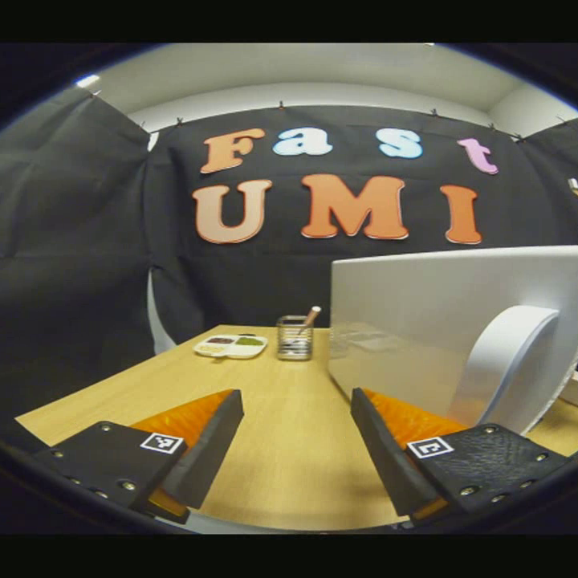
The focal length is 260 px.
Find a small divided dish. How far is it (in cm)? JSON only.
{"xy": [230, 346], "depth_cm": 59.2}
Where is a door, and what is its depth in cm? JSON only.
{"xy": [463, 321], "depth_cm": 13.2}
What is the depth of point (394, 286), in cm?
22.3
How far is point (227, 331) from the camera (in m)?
0.792
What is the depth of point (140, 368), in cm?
42.4
